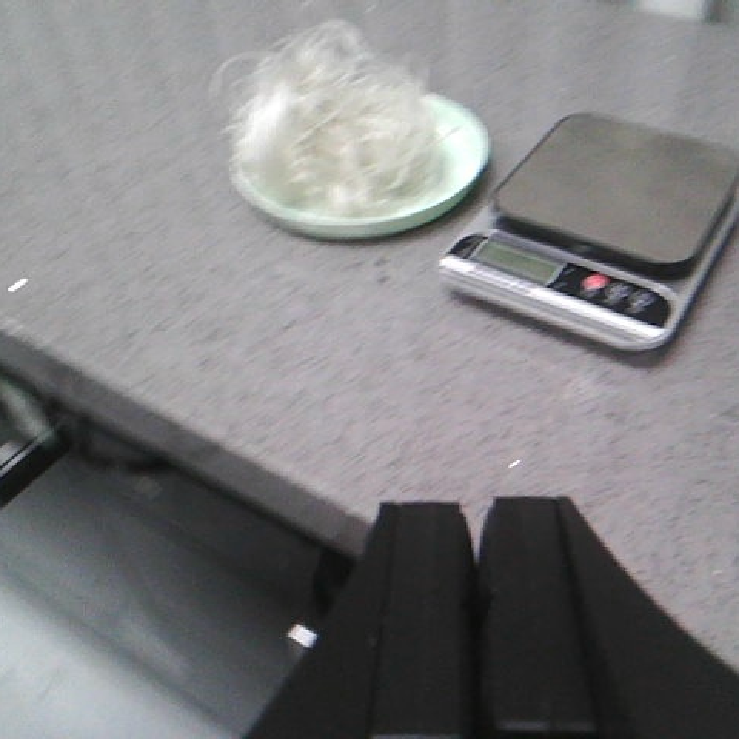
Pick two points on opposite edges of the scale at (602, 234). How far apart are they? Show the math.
Real size ~ 14.2 cm
Edges: (500, 186), (713, 263)
Size in the image = sqrt((713 - 500)**2 + (263 - 186)**2) = 226 px
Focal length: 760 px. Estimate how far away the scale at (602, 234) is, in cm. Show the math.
Distance from the camera = focal length * real size / size in the image = 760 * 14.2 / 226 = 47.8 cm
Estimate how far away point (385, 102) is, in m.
0.523
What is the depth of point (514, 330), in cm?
45.3
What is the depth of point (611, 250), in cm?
45.2
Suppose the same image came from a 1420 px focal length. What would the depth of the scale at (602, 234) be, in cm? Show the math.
Distance from the camera = focal length * real size / size in the image = 1420 * 14.2 / 226 = 89.2 cm
